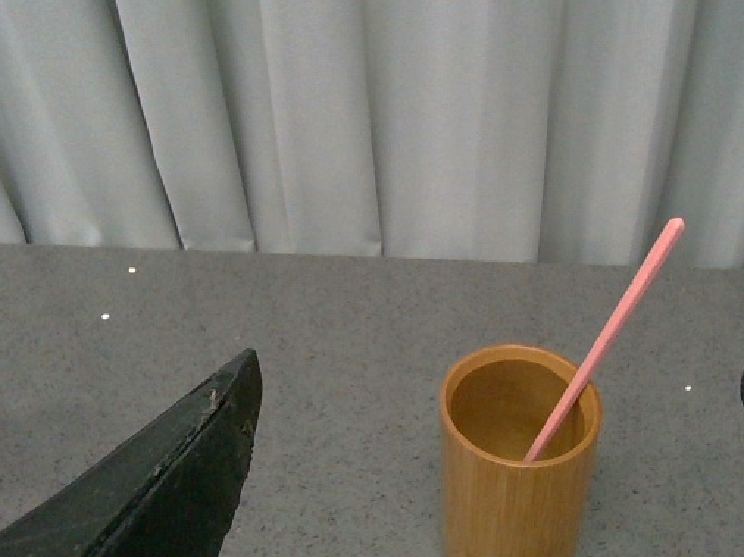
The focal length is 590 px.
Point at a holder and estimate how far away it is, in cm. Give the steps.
Position in the image: (518, 469)
Edge pixels: (443, 462), (594, 462)
Size in the image = 594 - 443 = 151 px
Real size ≈ 7.5 cm
Depth = focal length · real size / size in the image = 590 · 7.5 / 151 = 29.3 cm
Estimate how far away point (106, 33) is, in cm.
52.8
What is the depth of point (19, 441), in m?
0.428
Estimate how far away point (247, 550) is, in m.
0.358
